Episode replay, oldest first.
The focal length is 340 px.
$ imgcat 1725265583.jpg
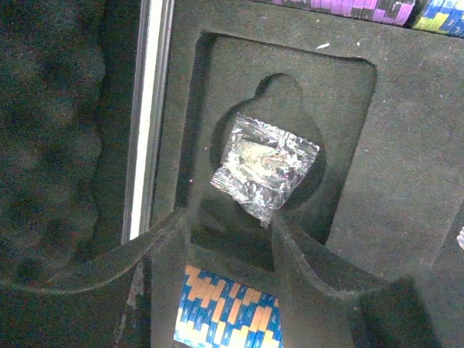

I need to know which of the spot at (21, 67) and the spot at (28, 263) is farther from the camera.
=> The spot at (28, 263)
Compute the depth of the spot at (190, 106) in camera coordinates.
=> Approximately 14 centimetres
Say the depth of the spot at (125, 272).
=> Approximately 8 centimetres
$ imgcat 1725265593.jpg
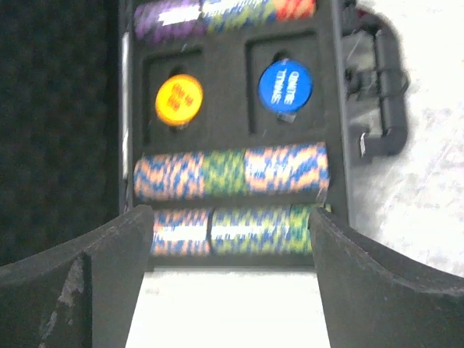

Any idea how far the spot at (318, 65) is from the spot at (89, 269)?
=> Approximately 27 centimetres
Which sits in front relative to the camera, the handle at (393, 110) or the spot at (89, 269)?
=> The spot at (89, 269)
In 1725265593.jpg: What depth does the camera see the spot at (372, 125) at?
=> Approximately 33 centimetres
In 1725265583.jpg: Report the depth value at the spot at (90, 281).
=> Approximately 7 centimetres
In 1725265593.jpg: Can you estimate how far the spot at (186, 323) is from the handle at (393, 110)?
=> Approximately 29 centimetres
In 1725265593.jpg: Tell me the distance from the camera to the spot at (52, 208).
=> Approximately 28 centimetres
